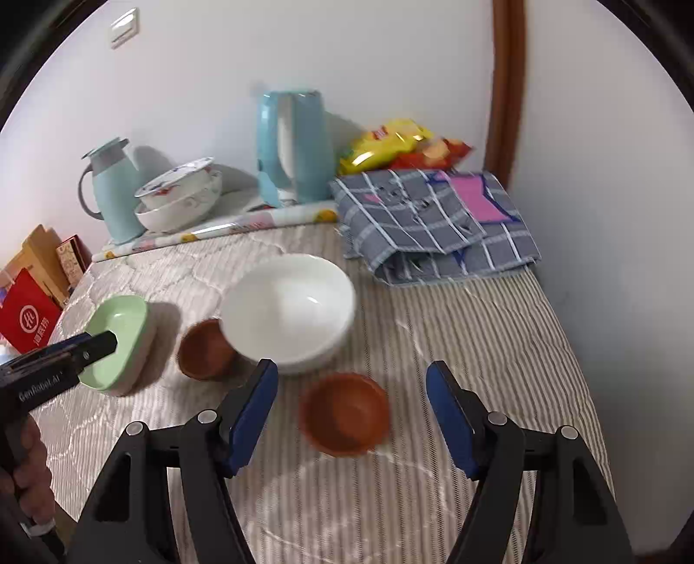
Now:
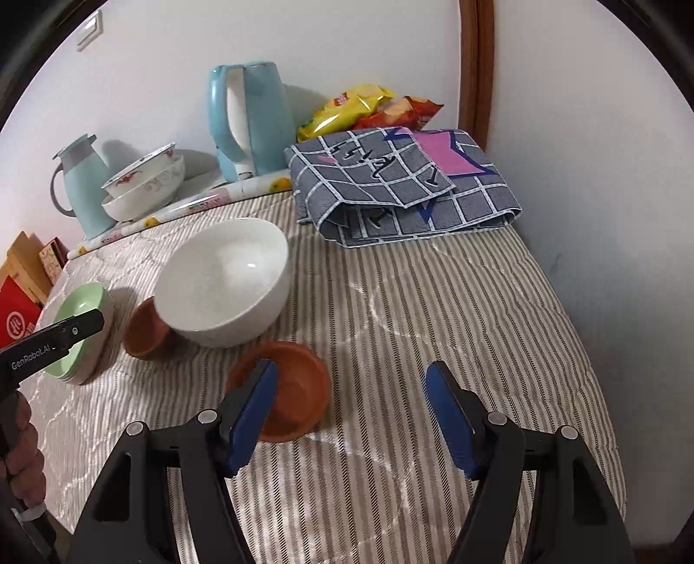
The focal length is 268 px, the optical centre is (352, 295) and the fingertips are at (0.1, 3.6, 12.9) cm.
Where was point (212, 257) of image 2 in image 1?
[275, 288]
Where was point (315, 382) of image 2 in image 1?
[374, 406]
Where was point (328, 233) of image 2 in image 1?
[377, 273]
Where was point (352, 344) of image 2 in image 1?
[401, 373]
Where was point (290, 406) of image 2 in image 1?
[351, 426]
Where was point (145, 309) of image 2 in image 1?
[200, 329]
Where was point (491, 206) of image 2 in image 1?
[515, 253]
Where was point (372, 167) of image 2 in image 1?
[413, 209]
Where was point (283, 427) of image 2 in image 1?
[346, 444]
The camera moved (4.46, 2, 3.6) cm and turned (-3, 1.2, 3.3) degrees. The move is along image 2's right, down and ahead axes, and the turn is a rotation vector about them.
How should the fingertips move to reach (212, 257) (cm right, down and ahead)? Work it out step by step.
Match in image 1: (275, 288)
Lens distortion: too large to triangulate
Depth ≈ 23.1 cm
Right of the camera ≈ -13.5 cm
Down from the camera ≈ -3.6 cm
From the fingertips = (right, down, depth) − fingertips = (-13.5, -3.6, 23.1) − (0.1, 3.6, 12.9) = (-13.6, -7.2, 10.2) cm
Would closing now pinch that exact spot? no
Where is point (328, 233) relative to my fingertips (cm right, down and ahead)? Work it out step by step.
Match in image 1: (377, 273)
Lens distortion: small
Without the rotation = (377, 273) rotated by (3, -1.2, -3.3) degrees = (370, 258)
Disparity in x = 370 − 328 = 42 px
Pixels from centre = 370 − 352 = 18 px
Depth = (focal length × move right − pixels from centre × move ahead) / disparity = (268 × 4.46 − 18 × 3.6) / 42 = (1195.28 − 64.8) / 42 = 1130.48 / 42 = 26.9 cm
Right of the camera = (x − centre x) × depth / focal length = (328 − 352) × 26.9 / 268 = -2.4 cm
Down from the camera = (y − centre y) × depth / focal length = (233 − 295) × 26.9 / 268 = -6.2 cm
From the fingertips = (right, down, depth) − fingertips = (-2.4, -6.2, 26.9) − (0.1, 3.6, 12.9) = (-2.5, -9.8, 14.0) cm
Would closing now pinch that exact spot? no
